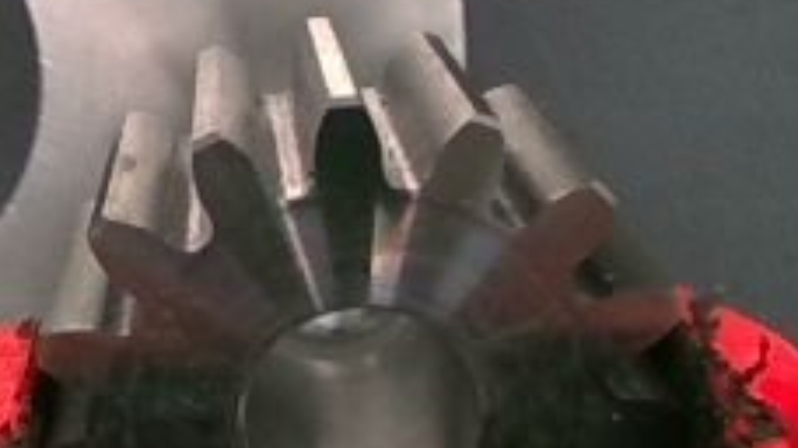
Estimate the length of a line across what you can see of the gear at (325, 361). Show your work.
Physical size ≈ 4.0 cm
Edge pixels: (57, 304), (673, 435)
Apparent size = √((673 − 57)² + (435 − 304)²) = 630 px
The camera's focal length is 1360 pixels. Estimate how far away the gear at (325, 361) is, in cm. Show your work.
Distance from the camera = focal length × physical size ÷ apparent size = 1360 × 4.0 ÷ 630 = 8.6 cm
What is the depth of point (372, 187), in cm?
8.6
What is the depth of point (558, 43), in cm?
14.6
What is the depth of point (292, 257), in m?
0.085
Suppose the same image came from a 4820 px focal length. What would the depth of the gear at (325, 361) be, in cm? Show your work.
Distance from the camera = focal length × physical size ÷ apparent size = 4820 × 4.0 ÷ 630 = 30.6 cm
